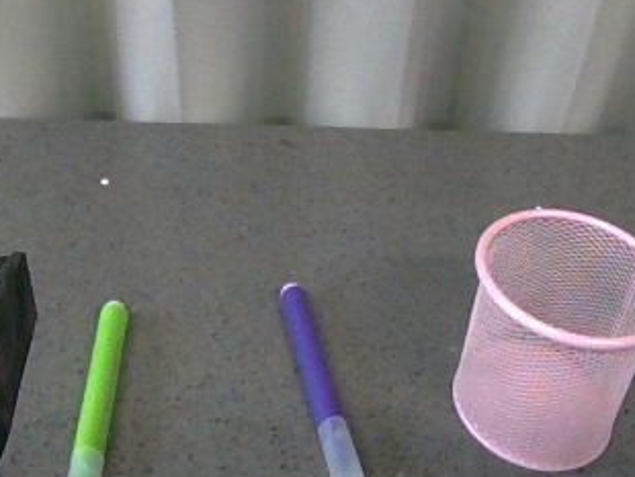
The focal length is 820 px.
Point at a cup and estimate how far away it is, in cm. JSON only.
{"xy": [560, 336], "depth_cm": 34.2}
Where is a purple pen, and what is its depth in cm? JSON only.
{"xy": [320, 385], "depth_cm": 42.1}
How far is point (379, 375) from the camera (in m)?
0.44
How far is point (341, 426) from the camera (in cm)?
39.9
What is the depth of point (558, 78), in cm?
63.6
